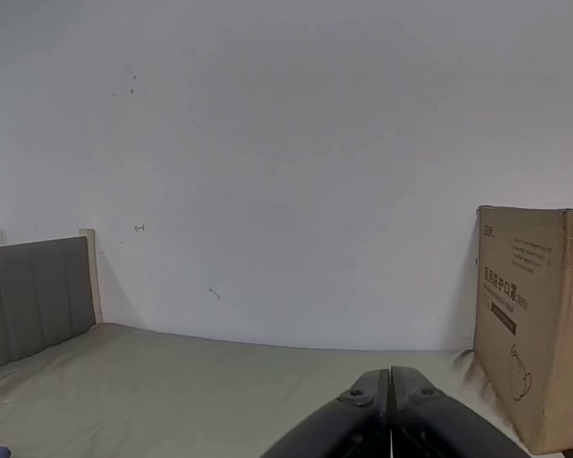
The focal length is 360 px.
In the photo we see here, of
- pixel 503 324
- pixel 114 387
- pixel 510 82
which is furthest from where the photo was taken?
pixel 510 82

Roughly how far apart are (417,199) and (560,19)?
907mm

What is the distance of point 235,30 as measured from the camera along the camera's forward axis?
122.8cm

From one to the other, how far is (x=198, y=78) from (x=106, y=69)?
530mm

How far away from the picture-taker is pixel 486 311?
914mm

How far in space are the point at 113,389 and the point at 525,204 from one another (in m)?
1.386

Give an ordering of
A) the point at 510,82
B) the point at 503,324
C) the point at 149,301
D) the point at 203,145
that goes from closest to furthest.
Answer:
the point at 503,324, the point at 510,82, the point at 203,145, the point at 149,301

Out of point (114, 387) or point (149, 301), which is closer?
point (114, 387)

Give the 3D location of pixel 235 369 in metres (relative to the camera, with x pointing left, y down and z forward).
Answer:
(0.175, 0.422, 1.048)

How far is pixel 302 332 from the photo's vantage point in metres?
1.225

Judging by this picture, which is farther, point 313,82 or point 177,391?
point 313,82

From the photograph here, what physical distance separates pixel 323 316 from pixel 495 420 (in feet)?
2.198

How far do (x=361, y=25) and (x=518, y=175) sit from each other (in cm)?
76.0

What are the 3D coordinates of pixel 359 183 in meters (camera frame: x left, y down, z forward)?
(-0.235, -0.150, 1.133)

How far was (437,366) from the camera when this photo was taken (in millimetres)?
957

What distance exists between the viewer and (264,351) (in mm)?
1187

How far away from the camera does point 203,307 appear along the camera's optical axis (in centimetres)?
132.9

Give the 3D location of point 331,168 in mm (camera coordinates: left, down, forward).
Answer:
(-144, -198, 1156)

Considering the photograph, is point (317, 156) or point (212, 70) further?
point (212, 70)

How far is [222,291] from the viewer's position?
1301 mm

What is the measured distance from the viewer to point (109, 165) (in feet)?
4.659

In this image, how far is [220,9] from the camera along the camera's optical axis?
1.244m

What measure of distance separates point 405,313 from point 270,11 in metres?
1.200
